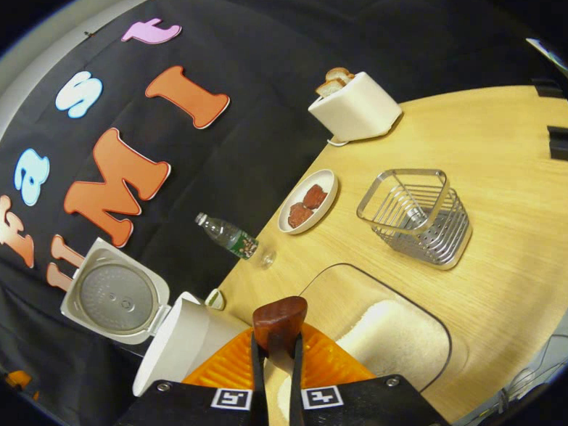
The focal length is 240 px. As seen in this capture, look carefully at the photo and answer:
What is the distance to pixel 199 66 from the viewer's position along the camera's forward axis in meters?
0.628

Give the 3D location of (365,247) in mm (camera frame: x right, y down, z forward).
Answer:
(133, 62, 357)

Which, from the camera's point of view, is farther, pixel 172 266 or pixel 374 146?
pixel 172 266

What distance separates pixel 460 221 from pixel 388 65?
799 millimetres

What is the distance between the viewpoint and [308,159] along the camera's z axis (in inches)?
32.53

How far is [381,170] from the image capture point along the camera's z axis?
45.4 centimetres

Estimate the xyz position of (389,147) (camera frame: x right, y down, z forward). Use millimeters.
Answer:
(247, -174, 480)

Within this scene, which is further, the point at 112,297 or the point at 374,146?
the point at 374,146

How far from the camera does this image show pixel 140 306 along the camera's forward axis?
0.424 meters

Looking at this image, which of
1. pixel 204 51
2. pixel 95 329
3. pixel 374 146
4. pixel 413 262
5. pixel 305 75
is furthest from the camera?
pixel 305 75

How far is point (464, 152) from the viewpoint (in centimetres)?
27.7

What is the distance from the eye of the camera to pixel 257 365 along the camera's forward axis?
8.6cm

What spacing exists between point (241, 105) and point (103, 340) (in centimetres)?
134.8

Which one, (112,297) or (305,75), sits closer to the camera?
(112,297)

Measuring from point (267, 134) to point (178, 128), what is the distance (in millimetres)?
305

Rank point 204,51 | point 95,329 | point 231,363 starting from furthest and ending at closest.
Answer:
point 204,51 > point 95,329 > point 231,363

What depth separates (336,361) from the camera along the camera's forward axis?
0.288 ft

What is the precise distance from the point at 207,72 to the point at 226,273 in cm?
84.3

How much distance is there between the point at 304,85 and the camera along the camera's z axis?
75.5 centimetres

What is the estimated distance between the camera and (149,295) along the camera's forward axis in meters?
0.446

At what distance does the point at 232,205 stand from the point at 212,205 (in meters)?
0.070

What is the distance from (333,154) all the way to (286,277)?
47.5 cm

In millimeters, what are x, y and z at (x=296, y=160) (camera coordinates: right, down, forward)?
(45, -213, 814)
